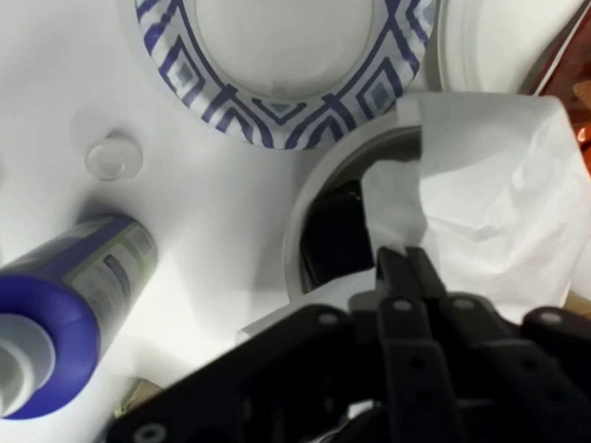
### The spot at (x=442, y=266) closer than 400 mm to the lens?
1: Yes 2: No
1: Yes

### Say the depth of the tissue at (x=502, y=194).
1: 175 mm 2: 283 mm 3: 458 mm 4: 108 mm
1: 175 mm

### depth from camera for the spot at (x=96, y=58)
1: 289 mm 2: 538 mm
1: 289 mm

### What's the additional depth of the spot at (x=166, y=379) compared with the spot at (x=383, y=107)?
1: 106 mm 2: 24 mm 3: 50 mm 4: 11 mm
3: 50 mm

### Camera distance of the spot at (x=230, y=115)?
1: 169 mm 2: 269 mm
2: 269 mm

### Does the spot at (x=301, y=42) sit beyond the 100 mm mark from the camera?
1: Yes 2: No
1: Yes

